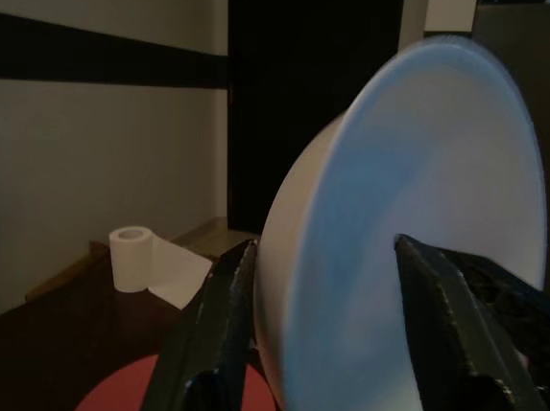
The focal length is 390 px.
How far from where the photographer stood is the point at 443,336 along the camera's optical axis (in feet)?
0.230

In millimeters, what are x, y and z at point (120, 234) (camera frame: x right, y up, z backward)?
(-273, -50, -710)

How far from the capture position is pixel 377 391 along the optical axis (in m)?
0.151

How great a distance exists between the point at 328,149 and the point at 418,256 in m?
0.032

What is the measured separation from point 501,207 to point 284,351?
133mm

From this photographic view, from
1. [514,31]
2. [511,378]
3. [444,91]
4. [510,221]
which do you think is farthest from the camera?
[514,31]

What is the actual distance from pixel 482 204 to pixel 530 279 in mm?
44

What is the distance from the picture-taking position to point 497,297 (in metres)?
0.152

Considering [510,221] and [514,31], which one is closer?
[510,221]

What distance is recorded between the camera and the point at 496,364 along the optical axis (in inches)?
2.47

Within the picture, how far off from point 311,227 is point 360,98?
31 mm

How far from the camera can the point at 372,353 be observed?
155mm

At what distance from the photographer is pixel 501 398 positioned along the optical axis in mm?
60

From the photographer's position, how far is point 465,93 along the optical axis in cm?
12.8

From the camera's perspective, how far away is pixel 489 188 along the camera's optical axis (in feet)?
0.548

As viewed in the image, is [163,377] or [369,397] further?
[369,397]

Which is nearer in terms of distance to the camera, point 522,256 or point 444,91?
point 444,91

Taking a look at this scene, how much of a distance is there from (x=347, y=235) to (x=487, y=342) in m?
0.077

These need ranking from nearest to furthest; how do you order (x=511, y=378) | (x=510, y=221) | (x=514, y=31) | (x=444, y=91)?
(x=511, y=378) → (x=444, y=91) → (x=510, y=221) → (x=514, y=31)

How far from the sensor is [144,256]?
0.675 m

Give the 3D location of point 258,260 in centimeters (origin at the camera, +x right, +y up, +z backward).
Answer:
(-0.4, -1.3, -9.4)

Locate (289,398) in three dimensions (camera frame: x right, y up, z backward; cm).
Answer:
(0.3, -4.5, -9.2)
